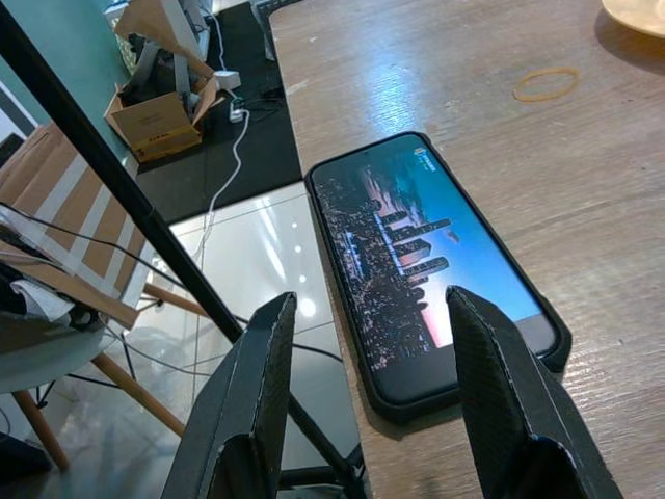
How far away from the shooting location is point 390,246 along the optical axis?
193 mm

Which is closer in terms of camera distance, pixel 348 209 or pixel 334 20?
pixel 348 209

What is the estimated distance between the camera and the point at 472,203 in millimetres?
200

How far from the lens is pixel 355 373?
6.69 inches

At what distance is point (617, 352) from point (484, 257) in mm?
58

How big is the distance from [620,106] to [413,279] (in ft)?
0.55

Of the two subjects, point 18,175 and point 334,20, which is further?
point 18,175

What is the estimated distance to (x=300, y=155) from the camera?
0.955ft

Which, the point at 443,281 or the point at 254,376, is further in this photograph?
the point at 443,281

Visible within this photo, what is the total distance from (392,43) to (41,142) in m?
0.57

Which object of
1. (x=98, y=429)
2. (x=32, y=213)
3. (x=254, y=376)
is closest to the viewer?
(x=254, y=376)

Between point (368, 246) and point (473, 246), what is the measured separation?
0.05 metres

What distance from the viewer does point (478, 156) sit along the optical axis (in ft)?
0.78

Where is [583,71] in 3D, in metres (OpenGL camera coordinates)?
(0.158, 0.115, -0.271)

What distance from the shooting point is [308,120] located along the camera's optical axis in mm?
322

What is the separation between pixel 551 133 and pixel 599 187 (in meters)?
0.05

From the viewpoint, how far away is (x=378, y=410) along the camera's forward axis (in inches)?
5.87

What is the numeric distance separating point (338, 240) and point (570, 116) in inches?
6.09

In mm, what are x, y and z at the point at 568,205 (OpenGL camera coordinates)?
(107, 21, -195)

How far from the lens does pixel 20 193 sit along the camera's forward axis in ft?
1.90

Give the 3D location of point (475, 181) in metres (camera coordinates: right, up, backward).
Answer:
(0.073, 0.036, -0.224)

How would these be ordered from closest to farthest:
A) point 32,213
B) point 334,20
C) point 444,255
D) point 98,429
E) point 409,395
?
point 409,395
point 444,255
point 334,20
point 32,213
point 98,429

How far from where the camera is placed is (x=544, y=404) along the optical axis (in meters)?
0.07
